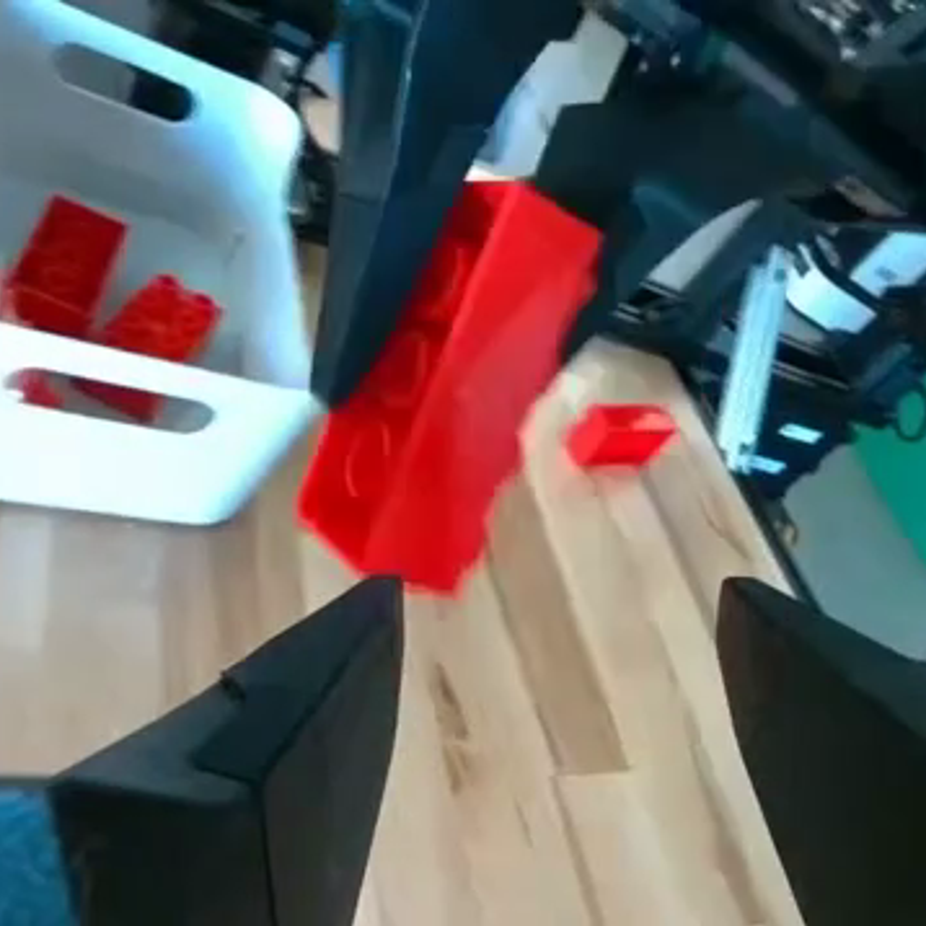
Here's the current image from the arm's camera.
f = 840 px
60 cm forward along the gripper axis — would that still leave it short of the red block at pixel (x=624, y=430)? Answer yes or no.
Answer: No
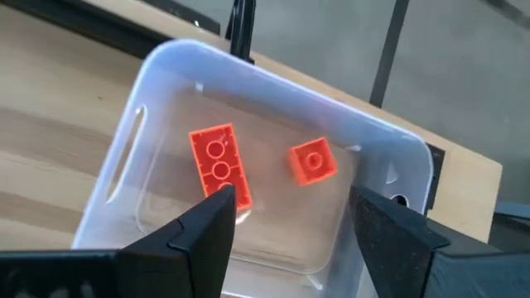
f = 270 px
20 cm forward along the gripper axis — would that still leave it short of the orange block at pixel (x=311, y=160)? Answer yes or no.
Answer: No
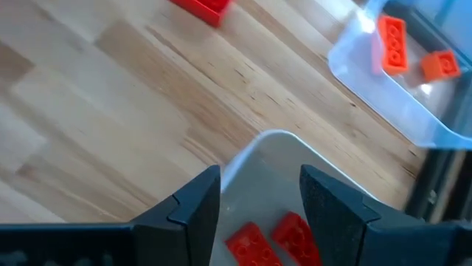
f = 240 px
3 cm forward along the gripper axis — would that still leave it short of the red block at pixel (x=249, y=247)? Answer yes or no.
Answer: Yes
